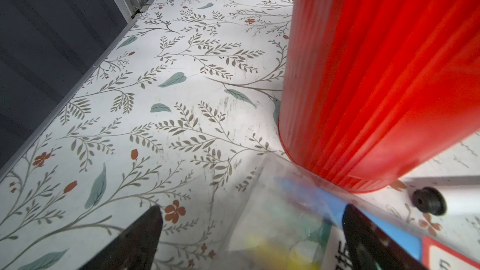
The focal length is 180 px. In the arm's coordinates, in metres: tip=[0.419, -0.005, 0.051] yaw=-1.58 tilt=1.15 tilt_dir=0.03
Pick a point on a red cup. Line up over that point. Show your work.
Red cup: at (385, 76)
Where the gripper would land: (253, 224)
Error right in the picture ≈ 0.049 m
Error up in the picture ≈ 0.023 m
Picture right, in the arm's axes = (cos(yaw), sin(yaw)) = (cos(-1.58), sin(-1.58)) = (-0.009, -1.000)
Picture up, in the arm's axes = (-sin(yaw), cos(yaw)) = (1.000, -0.009)
Move = error right × picture right + error up × picture up = 0.049 × (-0.009, -1.000) + 0.023 × (1.000, -0.009) = (0.023, -0.049) m
Target = tip + move = (0.419, -0.005) + (0.023, -0.049) = (0.442, -0.054) m
Distance to move = √(0.023² + (-0.049)²) = 0.054 m
Lined up to begin with (within 0.02 m)? 0.054 ≥ 0.02, so no
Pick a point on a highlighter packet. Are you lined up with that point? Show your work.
Highlighter packet: at (287, 229)
Where the gripper would land: (253, 224)
Error right in the picture ≈ 0.020 m
Error up in the picture ≈ -0.003 m
Picture right, in the arm's axes = (cos(yaw), sin(yaw)) = (cos(-1.58), sin(-1.58)) = (-0.009, -1.000)
Picture up, in the arm's axes = (-sin(yaw), cos(yaw)) = (1.000, -0.009)
Move = error right × picture right + error up × picture up = 0.020 × (-0.009, -1.000) + (-0.003) × (1.000, -0.009) = (-0.003, -0.020) m
Target = tip + move = (0.419, -0.005) + (-0.003, -0.020) = (0.416, -0.025) m
Distance to move = √((-0.003)² + (-0.020)²) = 0.02022 m
Lined up (within 0.02 m)? 0.02022 ≥ 0.02, so no
